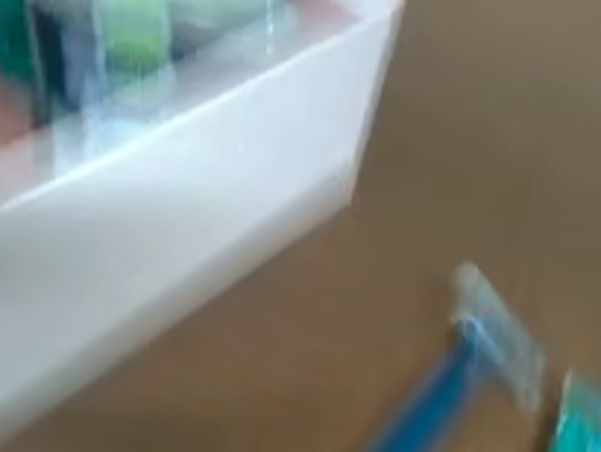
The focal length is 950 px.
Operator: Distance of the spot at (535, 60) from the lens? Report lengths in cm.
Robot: 49.6 cm
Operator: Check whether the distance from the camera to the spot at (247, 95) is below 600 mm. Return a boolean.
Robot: true
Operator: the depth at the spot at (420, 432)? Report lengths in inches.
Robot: 12.0 in
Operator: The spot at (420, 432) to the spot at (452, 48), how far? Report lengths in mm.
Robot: 245 mm
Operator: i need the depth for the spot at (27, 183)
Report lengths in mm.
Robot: 233 mm
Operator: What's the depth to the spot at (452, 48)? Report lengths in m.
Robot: 0.491 m
